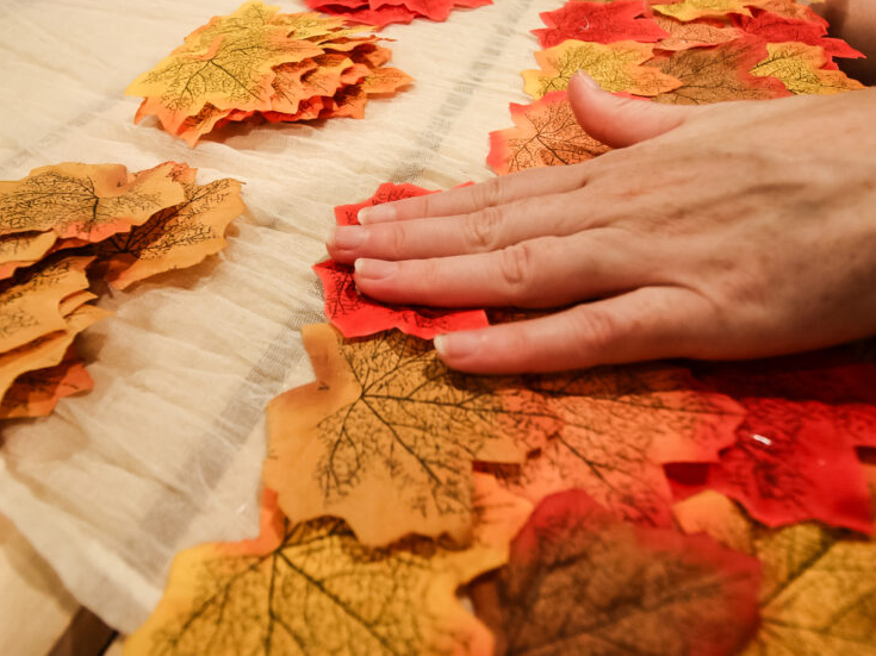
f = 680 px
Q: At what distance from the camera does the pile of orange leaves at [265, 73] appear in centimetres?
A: 25.3cm
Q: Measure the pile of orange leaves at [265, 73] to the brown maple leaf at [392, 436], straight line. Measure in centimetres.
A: 15.4cm
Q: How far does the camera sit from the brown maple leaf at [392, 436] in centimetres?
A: 15.3cm
